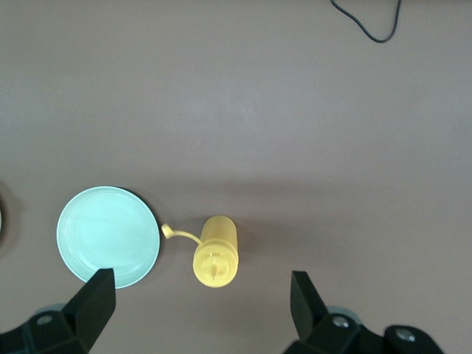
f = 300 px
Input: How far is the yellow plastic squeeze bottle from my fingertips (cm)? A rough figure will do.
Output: Measured at the fingertips, my distance to the yellow plastic squeeze bottle is 25 cm.
